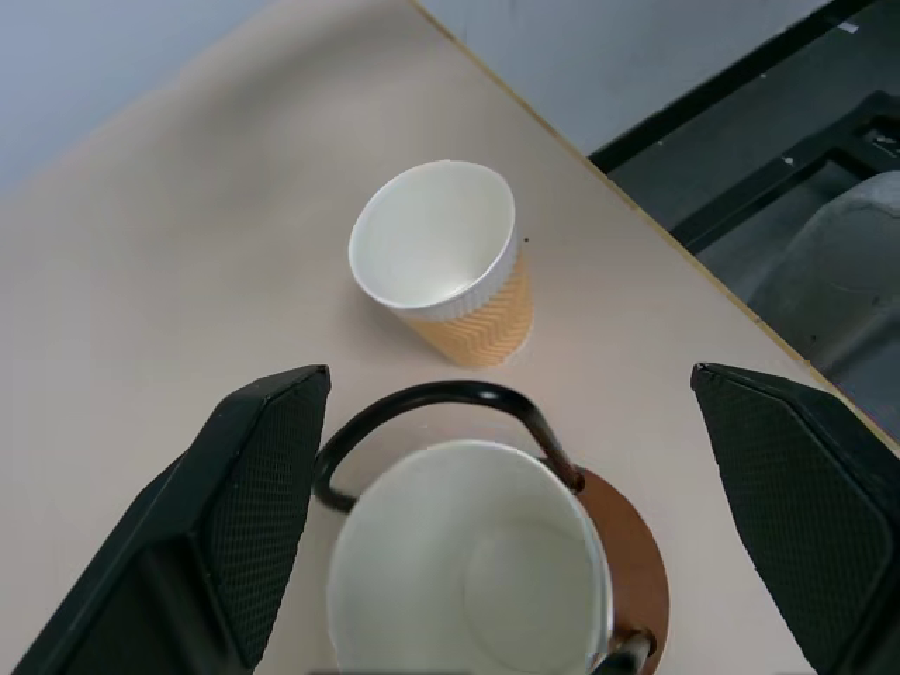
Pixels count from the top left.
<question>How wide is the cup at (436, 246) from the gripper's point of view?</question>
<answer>roughly 6.8 cm</answer>
